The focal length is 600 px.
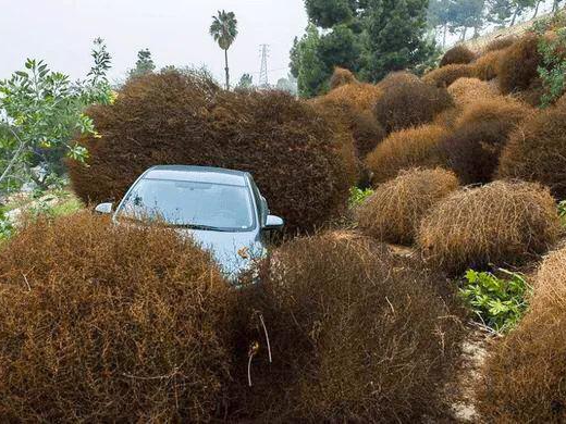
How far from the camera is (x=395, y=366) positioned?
3.58 meters

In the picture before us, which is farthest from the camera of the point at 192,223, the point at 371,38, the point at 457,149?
the point at 371,38

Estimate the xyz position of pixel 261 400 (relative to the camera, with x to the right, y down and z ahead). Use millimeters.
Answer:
(-133, 1179, 3729)

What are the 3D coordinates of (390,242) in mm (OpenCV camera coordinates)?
(1697, 491, 9494)

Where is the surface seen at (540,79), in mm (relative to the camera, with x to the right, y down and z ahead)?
(7242, -3722, 16948)

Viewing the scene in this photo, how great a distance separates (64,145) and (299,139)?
17.1 feet

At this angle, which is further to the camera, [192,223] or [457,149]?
[457,149]

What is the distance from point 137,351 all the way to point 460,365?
2685 millimetres

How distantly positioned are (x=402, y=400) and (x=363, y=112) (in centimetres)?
1449

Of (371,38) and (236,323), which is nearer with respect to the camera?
(236,323)

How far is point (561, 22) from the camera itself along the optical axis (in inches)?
607

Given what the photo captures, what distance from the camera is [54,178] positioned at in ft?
20.4

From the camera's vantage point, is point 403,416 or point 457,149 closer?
point 403,416

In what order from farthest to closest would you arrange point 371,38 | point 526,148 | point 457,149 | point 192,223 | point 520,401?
point 371,38
point 457,149
point 526,148
point 192,223
point 520,401

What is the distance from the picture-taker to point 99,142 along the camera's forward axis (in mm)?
10326

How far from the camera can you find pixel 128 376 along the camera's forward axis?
3208 millimetres

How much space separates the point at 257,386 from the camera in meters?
3.74

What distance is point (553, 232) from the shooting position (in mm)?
7457

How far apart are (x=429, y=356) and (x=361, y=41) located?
32531 millimetres

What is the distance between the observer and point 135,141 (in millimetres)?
10392

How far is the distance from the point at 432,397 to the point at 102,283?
7.38ft

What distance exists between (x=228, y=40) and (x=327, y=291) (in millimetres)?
46529

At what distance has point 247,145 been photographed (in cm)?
1047
